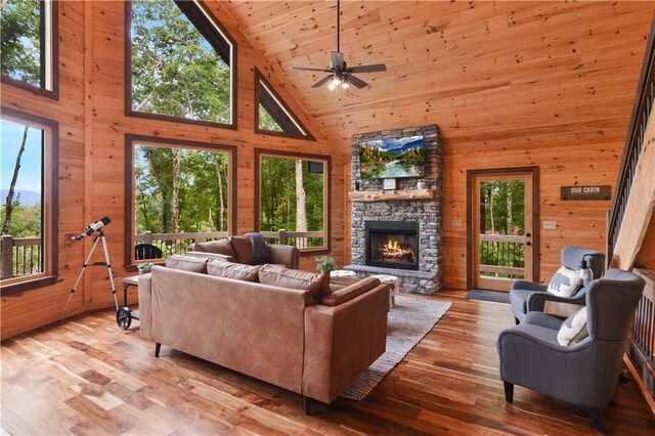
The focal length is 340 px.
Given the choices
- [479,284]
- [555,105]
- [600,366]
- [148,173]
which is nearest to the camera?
[600,366]

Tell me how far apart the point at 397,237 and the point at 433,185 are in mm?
1197

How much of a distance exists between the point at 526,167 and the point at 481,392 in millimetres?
4184

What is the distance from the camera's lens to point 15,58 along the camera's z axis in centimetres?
387

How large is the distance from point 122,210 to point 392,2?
477 cm

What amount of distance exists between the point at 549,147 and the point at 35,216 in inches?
287

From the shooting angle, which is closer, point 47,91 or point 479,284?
point 47,91

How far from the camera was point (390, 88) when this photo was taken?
5531 millimetres

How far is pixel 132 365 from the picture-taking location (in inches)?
120

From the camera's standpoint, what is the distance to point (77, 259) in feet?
14.7

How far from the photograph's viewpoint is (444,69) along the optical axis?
4957 millimetres

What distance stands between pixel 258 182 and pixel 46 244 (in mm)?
3192

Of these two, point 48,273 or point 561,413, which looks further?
point 48,273

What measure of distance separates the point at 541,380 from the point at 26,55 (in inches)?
240

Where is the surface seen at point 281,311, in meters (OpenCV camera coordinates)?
(-0.32, 0.66, 2.37)

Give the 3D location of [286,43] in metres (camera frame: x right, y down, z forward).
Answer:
(-0.70, -2.96, 5.72)

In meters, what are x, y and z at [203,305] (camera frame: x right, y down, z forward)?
(-1.03, 0.72, 2.79)

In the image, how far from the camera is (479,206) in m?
6.06

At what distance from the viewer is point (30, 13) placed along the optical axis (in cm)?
404

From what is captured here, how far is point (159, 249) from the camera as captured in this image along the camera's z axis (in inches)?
215

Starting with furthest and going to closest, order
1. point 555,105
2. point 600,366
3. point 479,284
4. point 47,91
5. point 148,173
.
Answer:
point 148,173 > point 479,284 > point 555,105 > point 47,91 > point 600,366

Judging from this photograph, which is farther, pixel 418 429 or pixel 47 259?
pixel 47 259

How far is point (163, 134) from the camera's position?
17.3ft
